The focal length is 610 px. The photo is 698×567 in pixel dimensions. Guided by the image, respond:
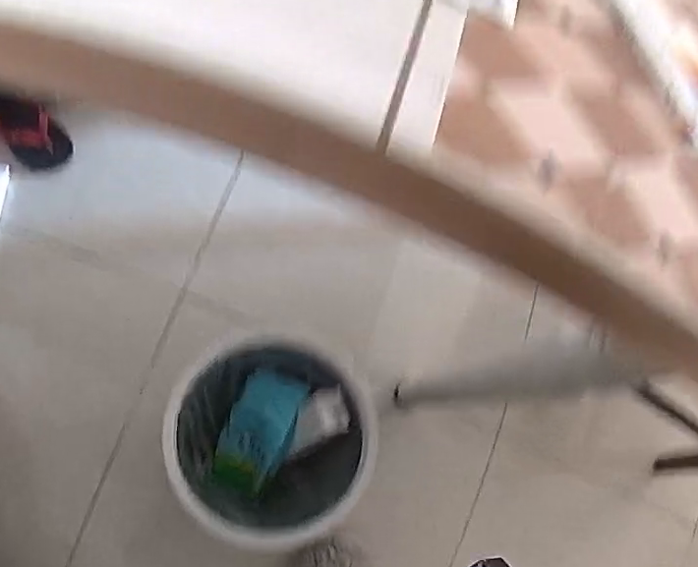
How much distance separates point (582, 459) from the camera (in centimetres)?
102.6

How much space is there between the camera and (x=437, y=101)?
254 millimetres

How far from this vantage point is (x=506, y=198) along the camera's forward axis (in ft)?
0.830

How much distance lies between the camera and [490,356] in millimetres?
1028

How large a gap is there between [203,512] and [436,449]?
47.2cm

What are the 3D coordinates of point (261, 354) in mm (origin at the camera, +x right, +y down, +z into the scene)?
(-103, 83, 699)

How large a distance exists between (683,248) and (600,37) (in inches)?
4.89

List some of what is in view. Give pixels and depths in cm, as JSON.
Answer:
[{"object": "white round bin", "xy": [269, 442], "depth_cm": 73.8}, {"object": "small white box", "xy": [326, 415], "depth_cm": 69.6}, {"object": "dark sandal", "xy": [31, 138], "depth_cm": 89.2}]

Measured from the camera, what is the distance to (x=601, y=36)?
0.307 metres

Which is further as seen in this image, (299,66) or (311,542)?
(311,542)

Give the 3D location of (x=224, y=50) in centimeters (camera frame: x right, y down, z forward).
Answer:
(-4.6, -9.8, 23.4)

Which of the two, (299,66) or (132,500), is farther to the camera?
(132,500)

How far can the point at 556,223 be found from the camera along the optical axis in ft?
0.843

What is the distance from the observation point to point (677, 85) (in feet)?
1.044

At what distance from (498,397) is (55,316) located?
65.1 cm

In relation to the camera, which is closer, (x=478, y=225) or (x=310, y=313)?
(x=478, y=225)

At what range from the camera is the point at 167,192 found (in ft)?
3.144

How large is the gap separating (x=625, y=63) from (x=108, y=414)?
2.622 feet
